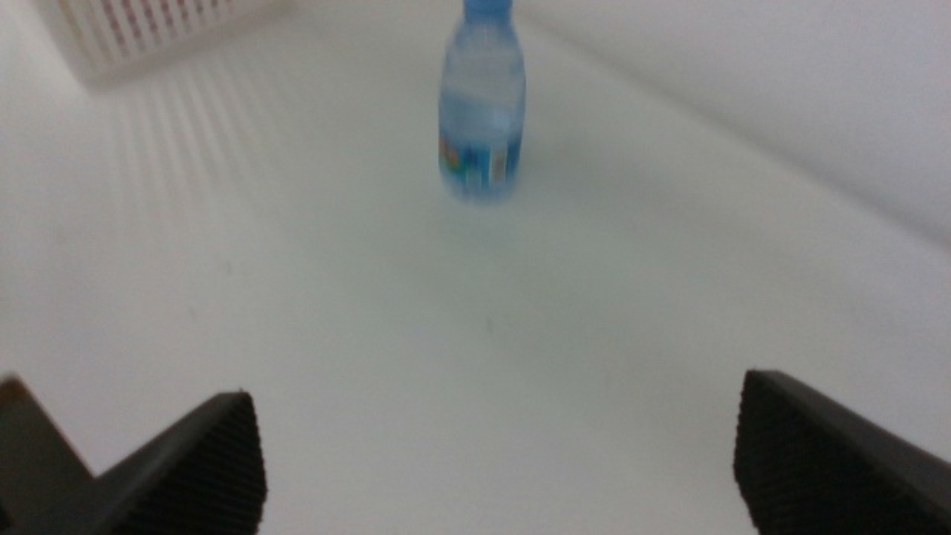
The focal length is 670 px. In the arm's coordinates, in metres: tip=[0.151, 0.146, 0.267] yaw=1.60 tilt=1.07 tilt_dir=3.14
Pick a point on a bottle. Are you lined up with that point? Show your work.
Bottle: at (483, 67)
Going straight down, the gripper lands: below the picture
Gap right in the picture ≈ 0.008 m
Gap up in the picture ≈ 0.341 m
Picture right, in the arm's axes = (cos(yaw), sin(yaw)) = (cos(1.60), sin(1.60)) = (-0.029, 1.000)
Picture up, in the arm's axes = (-sin(yaw), cos(yaw)) = (-1.000, -0.029)
Move = gap right · picture right + gap up · picture up = 0.008 · (-0.029, 1.000) + 0.341 · (-1.000, -0.029) = (-0.341, -0.002) m
Goal = tip + move = (0.151, 0.146) + (-0.341, -0.002) = (-0.190, 0.144) m
Distance to move = √((-0.341)² + (-0.002)²) = 0.341 m
Lined up (within 0.02 m)? 0.341 ≥ 0.02, so no
